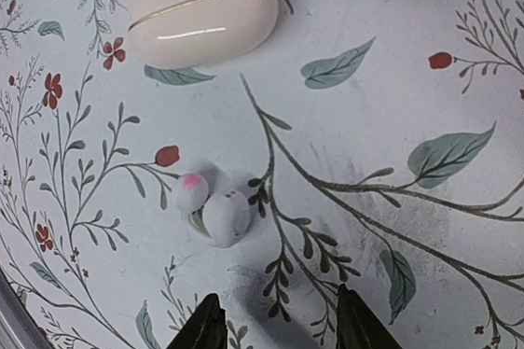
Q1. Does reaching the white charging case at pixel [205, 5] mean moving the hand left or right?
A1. Left.

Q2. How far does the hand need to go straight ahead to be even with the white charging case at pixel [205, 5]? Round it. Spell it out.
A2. Three centimetres.

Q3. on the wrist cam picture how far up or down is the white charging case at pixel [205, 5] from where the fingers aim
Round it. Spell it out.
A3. Up: nine centimetres.

